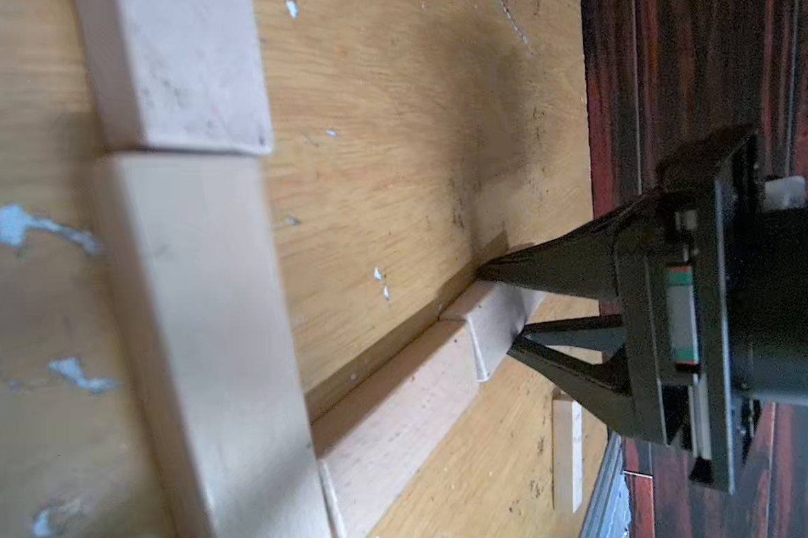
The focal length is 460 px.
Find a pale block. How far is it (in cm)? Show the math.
Pixel: (183, 211)
Edge pixels: (142, 401), (297, 371)
Size in pixels = √((297 - 142)² + (401 - 371)²) = 158 px
Real size ≈ 3.1 cm
Distance = focal length × real size / size in pixels = 460 × 3.1 / 158 = 9.0 cm
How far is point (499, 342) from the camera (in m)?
0.207
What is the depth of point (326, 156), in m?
0.129
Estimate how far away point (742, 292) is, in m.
0.141
